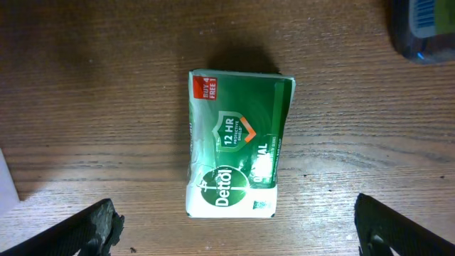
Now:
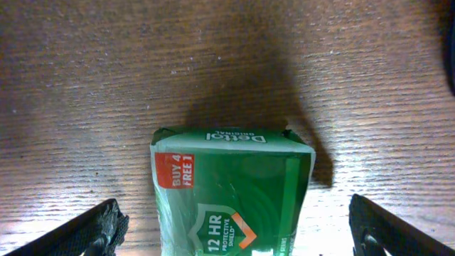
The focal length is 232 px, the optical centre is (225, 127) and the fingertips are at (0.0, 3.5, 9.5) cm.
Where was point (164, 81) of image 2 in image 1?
[194, 39]
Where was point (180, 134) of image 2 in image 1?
[207, 69]
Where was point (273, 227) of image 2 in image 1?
[267, 128]
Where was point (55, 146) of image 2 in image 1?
[116, 86]
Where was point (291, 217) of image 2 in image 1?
[279, 123]
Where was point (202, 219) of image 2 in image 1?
[221, 121]
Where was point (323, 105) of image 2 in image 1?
[304, 57]
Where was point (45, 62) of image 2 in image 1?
[114, 26]
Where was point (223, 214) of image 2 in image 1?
[235, 118]
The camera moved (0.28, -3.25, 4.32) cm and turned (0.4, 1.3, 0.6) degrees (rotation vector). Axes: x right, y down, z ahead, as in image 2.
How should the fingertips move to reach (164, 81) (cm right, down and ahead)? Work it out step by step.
Same point in image 1: (194, 39)
Lens distortion: small
With the camera's turn undone = (194, 39) rotated by (-0.4, -1.3, -0.6) degrees = (188, 41)
Parallax in y = 41 - 81 = -40 px
Pixels from centre = 41 - 127 = -86 px
Depth = (focal length * move down - pixels from centre * move ahead) / parallax = (232 * (-3.25) - (-86) * 4.32) / (-40) = (-754 - (-371.52)) / (-40) = -382.48 / (-40) = 9.6 cm
Right of the camera = (x - centre x) * depth / focal length = (164 - 225) * 9.6 / 232 = -2.5 cm
Down from the camera = (y - centre y) * depth / focal length = (81 - 127) * 9.6 / 232 = -1.9 cm
From the fingertips = (right, down, depth) - fingertips = (-2.5, -1.9, 9.6) - (0.0, 3.5, 9.5) = (-2.5, -5.4, 0.1) cm
Is that point where the fingertips would close? no
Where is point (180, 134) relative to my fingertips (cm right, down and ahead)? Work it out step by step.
Same point in image 1: (207, 69)
Lens distortion: small
With the camera's turn undone = (207, 69) rotated by (-0.4, -1.3, -0.6) degrees = (201, 71)
Parallax in y = 71 - 134 = -63 px
Pixels from centre = 71 - 127 = -56 px
Depth = (focal length * move down - pixels from centre * move ahead) / parallax = (232 * (-3.25) - (-56) * 4.32) / (-63) = (-754 - (-241.92)) / (-63) = -512.08 / (-63) = 8.1 cm
Right of the camera = (x - centre x) * depth / focal length = (180 - 225) * 8.1 / 232 = -1.6 cm
Down from the camera = (y - centre y) * depth / focal length = (134 - 127) * 8.1 / 232 = 0.2 cm
From the fingertips = (right, down, depth) - fingertips = (-1.6, 0.2, 8.1) - (0.0, 3.5, 9.5) = (-1.6, -3.3, -1.4) cm
Is that point where the fingertips would close? no
